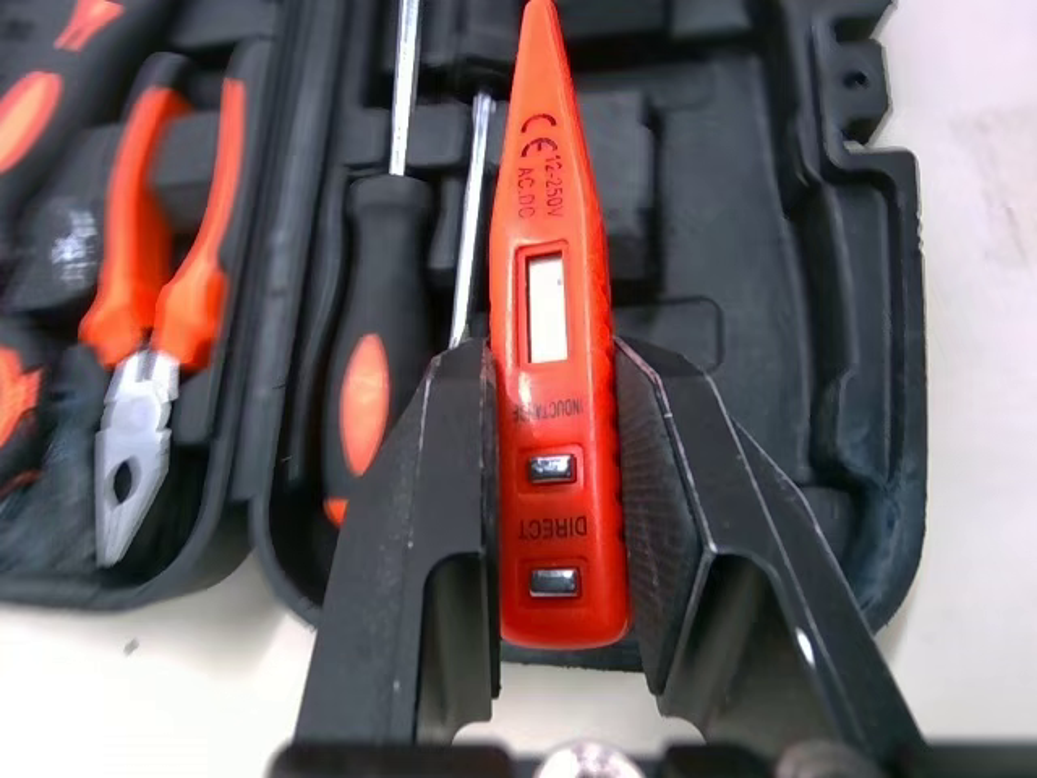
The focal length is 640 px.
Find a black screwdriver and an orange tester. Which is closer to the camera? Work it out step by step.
Black screwdriver: at (371, 324), depth ~ 15.9 cm
Orange tester: at (545, 243), depth ~ 9.5 cm
Compare the depths: 9.5 < 15.9
Closer to the camera: orange tester
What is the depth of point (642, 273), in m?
0.156
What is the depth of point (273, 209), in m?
0.175
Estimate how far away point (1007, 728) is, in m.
0.127
